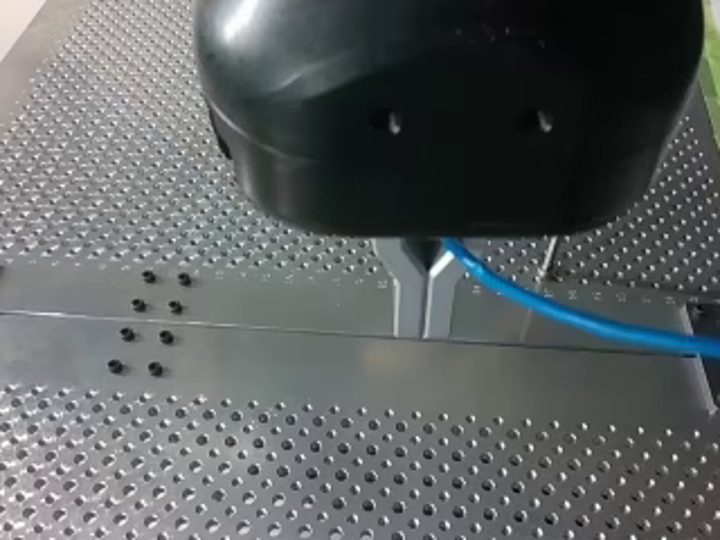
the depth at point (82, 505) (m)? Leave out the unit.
0.450
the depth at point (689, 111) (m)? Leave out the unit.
0.742
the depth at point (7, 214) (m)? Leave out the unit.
0.632
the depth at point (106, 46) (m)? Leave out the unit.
0.820
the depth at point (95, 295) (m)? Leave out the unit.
0.569
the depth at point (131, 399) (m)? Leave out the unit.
0.503
